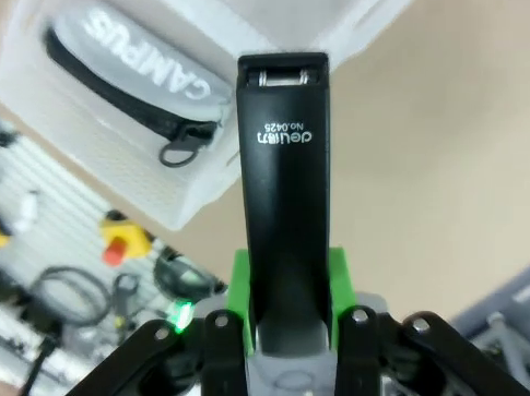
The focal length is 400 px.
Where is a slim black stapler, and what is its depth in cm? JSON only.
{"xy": [283, 188], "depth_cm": 11.6}
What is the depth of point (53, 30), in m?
0.319
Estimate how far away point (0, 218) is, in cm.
71.2
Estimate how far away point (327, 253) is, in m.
0.124
